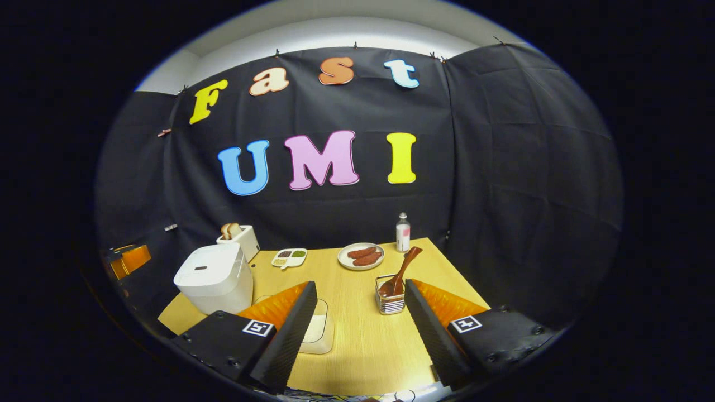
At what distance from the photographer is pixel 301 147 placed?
82.6 centimetres

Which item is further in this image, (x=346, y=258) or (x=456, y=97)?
(x=456, y=97)

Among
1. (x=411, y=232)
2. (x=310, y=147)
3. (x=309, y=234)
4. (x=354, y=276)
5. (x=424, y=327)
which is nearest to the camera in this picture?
(x=424, y=327)

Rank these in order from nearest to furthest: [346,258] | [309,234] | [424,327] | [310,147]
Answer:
[424,327] → [346,258] → [310,147] → [309,234]

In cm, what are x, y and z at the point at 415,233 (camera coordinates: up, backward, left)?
(-19.7, -107.3, -36.2)

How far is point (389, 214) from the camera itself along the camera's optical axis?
39.50 inches

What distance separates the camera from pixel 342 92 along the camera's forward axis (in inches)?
31.28

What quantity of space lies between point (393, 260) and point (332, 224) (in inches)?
15.77

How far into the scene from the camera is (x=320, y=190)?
2.946 feet

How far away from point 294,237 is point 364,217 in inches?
15.98

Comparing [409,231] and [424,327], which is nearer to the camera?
[424,327]

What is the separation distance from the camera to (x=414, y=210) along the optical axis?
1.033 m

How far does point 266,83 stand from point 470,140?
50.07 inches

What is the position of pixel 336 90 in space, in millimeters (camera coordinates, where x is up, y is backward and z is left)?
(716, -783, 117)

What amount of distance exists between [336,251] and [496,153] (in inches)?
41.01

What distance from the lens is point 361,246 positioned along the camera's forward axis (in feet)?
2.722

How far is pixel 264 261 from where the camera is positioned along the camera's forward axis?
748 mm

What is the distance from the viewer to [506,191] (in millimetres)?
701

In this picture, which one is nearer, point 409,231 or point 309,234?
point 409,231

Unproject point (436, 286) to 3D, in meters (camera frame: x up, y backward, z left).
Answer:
(-0.311, -0.517, -0.269)

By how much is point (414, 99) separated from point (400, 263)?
40.88 inches

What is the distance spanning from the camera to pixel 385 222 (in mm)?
1008

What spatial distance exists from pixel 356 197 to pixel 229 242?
675 mm
